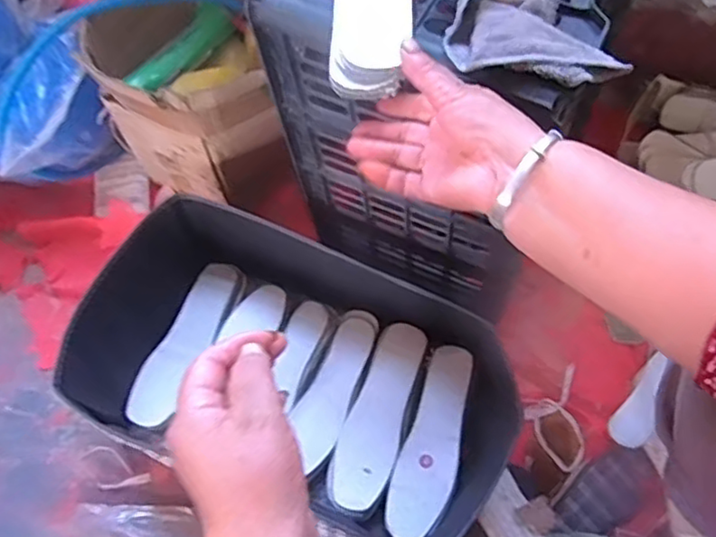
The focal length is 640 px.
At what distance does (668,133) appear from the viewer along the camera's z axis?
0.90 m

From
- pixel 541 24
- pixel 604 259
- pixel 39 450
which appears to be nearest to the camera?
pixel 604 259

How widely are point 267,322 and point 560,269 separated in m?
0.56

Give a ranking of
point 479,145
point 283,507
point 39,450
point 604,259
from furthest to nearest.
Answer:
1. point 39,450
2. point 479,145
3. point 604,259
4. point 283,507

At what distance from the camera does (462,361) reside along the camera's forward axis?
2.609ft

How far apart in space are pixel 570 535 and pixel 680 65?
695 millimetres

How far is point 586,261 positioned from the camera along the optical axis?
0.36 meters

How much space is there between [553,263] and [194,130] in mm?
552

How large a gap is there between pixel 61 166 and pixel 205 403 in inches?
29.64

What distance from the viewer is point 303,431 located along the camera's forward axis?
813 millimetres

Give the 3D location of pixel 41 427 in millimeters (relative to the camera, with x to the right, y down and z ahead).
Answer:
(-421, 211, 886)

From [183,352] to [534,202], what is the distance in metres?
0.64

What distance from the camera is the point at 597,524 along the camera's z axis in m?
0.75

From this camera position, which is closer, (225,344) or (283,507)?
(283,507)

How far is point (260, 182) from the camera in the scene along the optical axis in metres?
0.92

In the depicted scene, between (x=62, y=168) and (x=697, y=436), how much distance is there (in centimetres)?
88.6

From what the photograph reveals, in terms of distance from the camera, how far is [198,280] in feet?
2.99

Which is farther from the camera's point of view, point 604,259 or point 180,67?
point 180,67

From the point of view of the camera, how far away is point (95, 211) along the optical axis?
1.00 meters

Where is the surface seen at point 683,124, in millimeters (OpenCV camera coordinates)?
(482, -213, 924)

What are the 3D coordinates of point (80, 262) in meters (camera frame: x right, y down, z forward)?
(-0.411, -0.009, 0.982)

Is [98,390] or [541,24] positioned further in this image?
[98,390]

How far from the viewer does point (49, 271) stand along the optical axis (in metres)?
0.99
